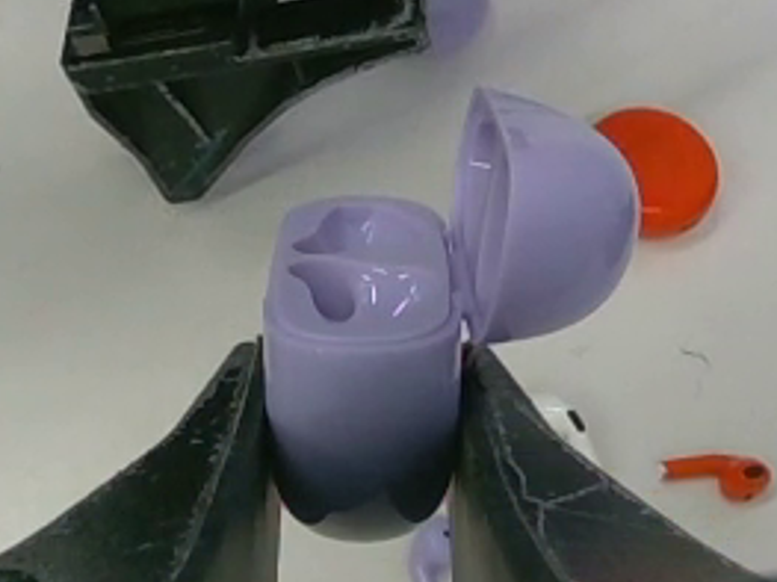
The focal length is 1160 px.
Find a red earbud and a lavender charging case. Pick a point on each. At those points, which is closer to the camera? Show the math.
Red earbud: at (725, 471), depth ≈ 34.9 cm
Lavender charging case: at (367, 323), depth ≈ 11.3 cm
Comparison: 11.3 < 34.9
Answer: lavender charging case
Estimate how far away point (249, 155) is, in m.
0.409
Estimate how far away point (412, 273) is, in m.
0.120
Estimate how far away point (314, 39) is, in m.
0.312
